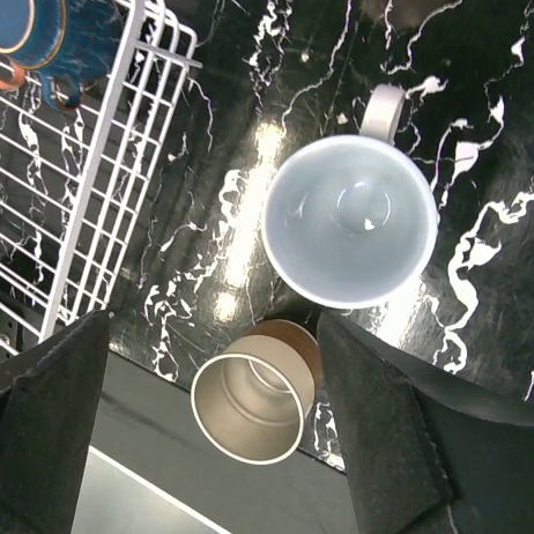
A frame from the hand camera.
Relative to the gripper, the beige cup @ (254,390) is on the right.
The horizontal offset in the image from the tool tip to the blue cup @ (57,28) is 10 centimetres to the left.
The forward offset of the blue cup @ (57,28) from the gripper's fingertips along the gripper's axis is 21 centimetres.
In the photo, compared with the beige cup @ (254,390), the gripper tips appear higher.
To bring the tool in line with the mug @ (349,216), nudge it right.
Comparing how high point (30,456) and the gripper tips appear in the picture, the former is lower.
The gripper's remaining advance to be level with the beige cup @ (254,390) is 7 centimetres.
